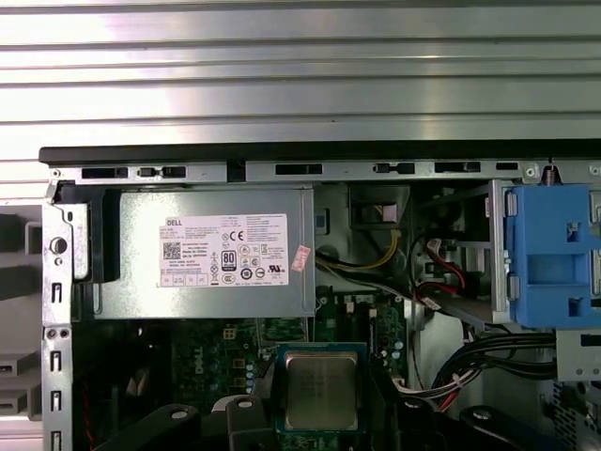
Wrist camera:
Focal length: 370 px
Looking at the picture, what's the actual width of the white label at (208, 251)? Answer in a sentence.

I'd say 4.1 centimetres.

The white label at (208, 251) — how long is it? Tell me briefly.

7.5 centimetres end to end.

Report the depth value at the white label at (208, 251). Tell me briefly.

22.2 centimetres.

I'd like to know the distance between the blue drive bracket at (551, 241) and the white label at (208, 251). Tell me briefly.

Roughly 19.9 centimetres.

